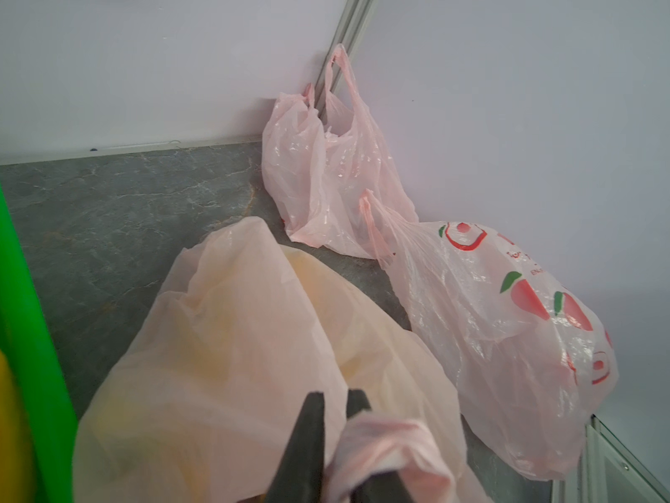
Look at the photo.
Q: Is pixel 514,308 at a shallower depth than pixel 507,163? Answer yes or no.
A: yes
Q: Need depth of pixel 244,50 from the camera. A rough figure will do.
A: 451 millimetres
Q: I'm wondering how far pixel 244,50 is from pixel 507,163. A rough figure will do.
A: 476 millimetres
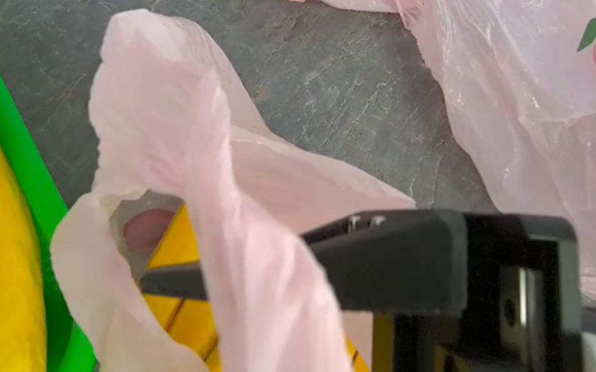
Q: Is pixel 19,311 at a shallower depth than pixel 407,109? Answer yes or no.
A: yes
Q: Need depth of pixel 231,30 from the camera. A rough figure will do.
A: 520 millimetres
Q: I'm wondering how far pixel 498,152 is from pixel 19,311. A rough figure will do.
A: 409 millimetres
